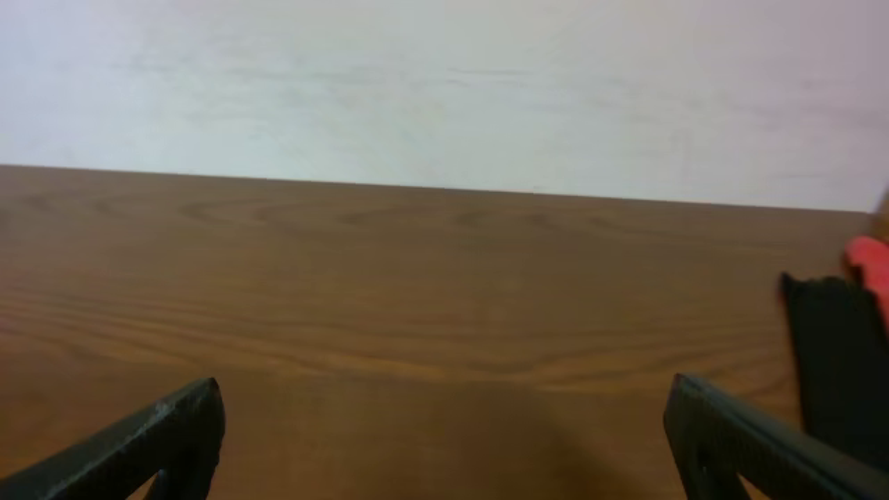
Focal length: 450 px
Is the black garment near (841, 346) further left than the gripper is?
nope
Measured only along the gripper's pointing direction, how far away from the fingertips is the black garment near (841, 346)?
roughly 21.8 centimeters
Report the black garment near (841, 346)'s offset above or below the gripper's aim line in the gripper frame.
down: 14.5 centimeters
